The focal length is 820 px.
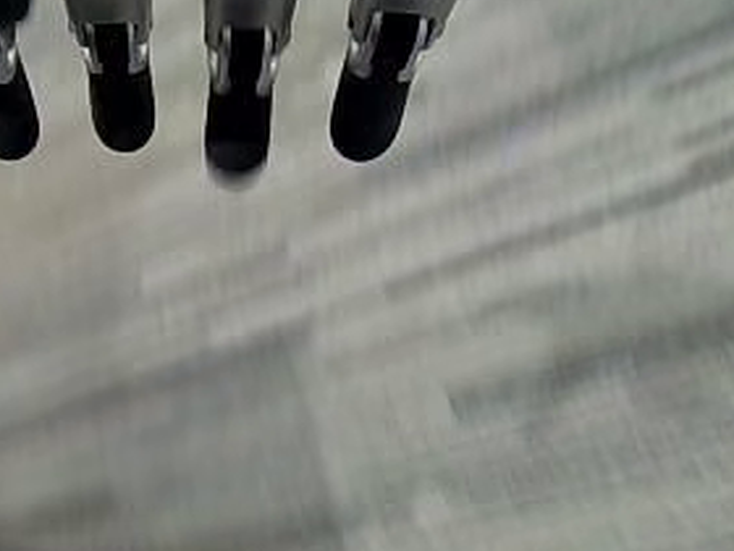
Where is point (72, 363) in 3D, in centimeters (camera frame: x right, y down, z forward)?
(-31.0, 9.2, 83.2)

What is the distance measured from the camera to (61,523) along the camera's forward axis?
759 mm

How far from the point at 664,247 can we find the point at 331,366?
0.267 metres

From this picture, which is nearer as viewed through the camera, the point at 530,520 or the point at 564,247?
the point at 530,520

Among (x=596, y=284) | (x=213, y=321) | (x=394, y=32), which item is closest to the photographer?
(x=394, y=32)

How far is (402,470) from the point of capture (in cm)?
67.2

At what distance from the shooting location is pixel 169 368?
0.789m

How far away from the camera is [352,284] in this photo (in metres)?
0.756

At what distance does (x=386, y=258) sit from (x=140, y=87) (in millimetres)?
574

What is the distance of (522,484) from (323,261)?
0.264m

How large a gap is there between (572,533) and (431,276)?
9.20 inches

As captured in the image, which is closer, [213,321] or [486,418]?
[486,418]

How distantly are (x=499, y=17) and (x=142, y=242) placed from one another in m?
0.406

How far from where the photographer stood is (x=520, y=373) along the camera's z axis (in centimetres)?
67.8

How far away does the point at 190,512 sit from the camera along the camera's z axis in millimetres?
717

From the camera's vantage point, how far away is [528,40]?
801mm

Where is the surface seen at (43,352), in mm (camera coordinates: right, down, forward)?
(-351, 83, 853)

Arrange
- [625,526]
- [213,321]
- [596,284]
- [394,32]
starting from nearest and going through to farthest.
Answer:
[394,32] → [625,526] → [596,284] → [213,321]

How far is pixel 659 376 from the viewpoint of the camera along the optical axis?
2.124 feet

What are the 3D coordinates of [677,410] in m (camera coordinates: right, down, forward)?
(0.209, 0.096, 0.634)

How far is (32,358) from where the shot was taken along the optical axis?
857 millimetres

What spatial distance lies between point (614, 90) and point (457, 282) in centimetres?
19.9

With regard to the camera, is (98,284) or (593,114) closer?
(593,114)
